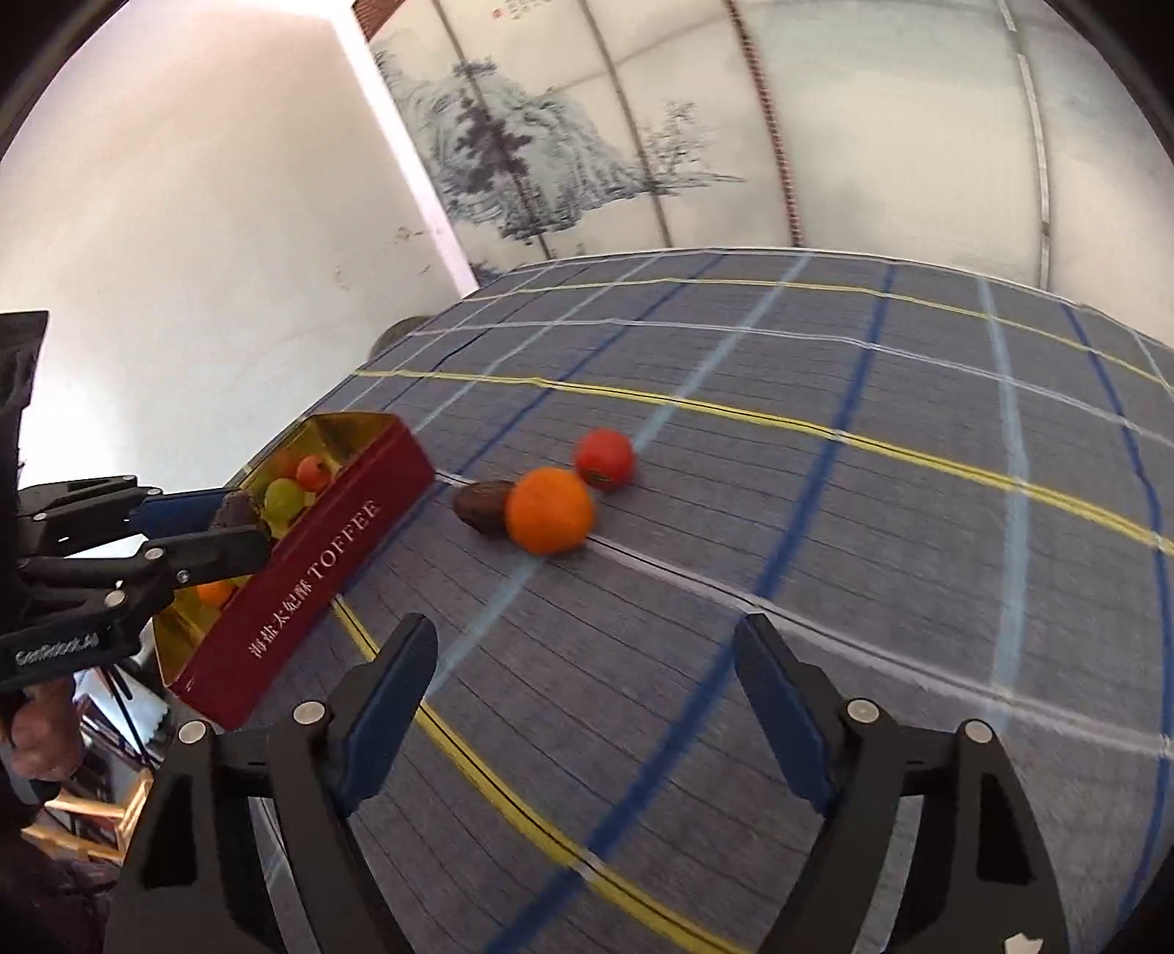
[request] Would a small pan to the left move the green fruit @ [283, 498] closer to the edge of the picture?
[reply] no
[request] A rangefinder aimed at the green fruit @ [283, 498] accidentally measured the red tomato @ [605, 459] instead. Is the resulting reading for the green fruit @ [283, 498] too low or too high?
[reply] too low
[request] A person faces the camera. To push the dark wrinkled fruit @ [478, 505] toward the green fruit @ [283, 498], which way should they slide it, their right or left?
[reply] right
